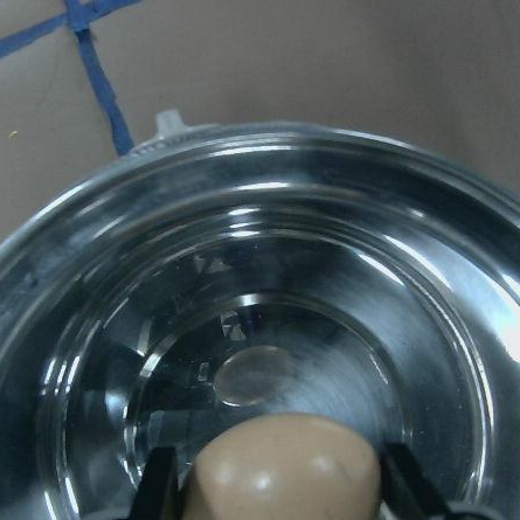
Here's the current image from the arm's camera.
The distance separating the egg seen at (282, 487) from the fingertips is 2 cm.
